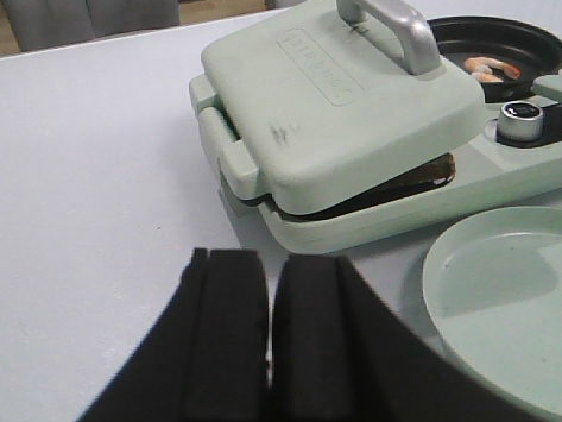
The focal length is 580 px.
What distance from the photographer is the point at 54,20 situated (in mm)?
1531

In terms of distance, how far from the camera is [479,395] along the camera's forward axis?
0.07 meters

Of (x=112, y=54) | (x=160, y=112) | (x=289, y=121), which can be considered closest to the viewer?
(x=289, y=121)

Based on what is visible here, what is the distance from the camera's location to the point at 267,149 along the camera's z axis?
408 mm

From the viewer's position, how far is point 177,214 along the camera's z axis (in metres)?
0.51

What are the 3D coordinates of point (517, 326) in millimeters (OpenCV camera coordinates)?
(153, 74, 391)

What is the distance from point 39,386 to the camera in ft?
1.26

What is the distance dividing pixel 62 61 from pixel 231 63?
0.40 meters

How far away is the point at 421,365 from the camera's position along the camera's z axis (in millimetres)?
76

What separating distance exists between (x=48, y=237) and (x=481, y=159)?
1.184ft

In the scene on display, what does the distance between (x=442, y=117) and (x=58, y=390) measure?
30.4 cm

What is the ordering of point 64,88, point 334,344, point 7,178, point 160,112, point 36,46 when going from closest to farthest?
point 334,344 < point 7,178 < point 160,112 < point 64,88 < point 36,46

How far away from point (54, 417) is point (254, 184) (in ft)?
0.62

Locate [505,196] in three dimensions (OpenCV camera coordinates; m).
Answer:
(0.172, -0.011, 0.452)

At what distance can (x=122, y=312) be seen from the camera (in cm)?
43.0

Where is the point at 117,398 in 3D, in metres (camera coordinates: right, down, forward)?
(-0.019, 0.022, 0.070)

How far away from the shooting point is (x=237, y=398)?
7.6 centimetres

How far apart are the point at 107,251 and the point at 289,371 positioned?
1.392 feet

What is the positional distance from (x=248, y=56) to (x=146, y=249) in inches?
7.45

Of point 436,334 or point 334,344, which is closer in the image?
point 334,344

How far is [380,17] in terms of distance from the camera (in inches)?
16.98

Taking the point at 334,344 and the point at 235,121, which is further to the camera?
the point at 235,121

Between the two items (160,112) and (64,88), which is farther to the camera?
(64,88)
